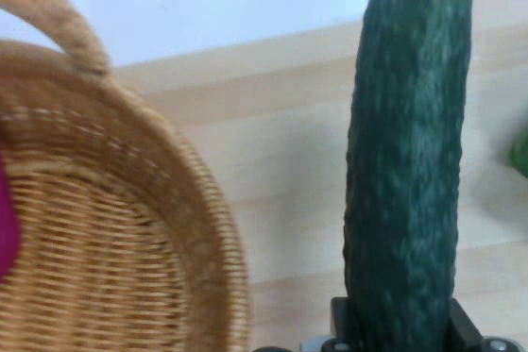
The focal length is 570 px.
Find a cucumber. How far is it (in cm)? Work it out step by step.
Location: (404, 153)
Endpoints: (346, 201), (456, 208)
Span in the image = √((456 − 346)² + (208 − 201)²) = 110 px
Real span ≈ 3.0 cm
Depth = focal length × real span / span in the image = 570 × 3.0 / 110 = 15.5 cm
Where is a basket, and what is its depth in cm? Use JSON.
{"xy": [125, 307], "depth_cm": 31.5}
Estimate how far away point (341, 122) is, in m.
0.322
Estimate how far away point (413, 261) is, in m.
0.151
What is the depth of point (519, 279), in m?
0.306
